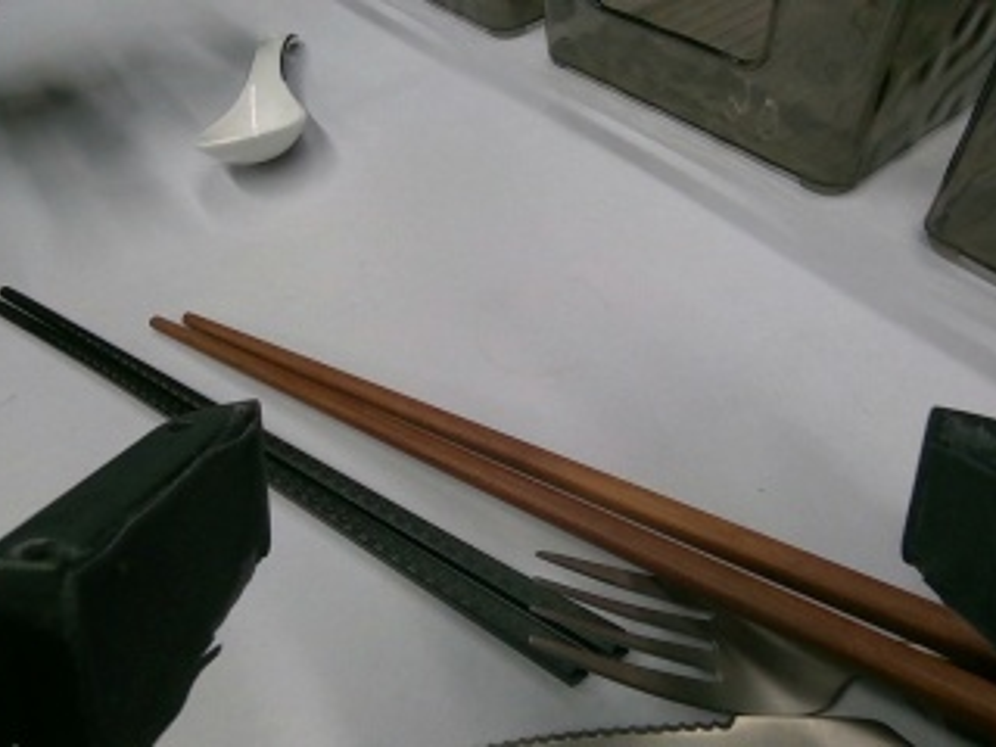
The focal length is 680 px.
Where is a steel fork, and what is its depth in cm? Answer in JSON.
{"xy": [761, 676], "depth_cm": 12.7}
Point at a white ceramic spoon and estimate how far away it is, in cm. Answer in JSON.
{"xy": [256, 129], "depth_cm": 26.9}
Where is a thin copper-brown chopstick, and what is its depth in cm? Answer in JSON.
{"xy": [972, 698], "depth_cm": 11.0}
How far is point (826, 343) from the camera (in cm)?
17.8
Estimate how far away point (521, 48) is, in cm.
30.6
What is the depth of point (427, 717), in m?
0.131
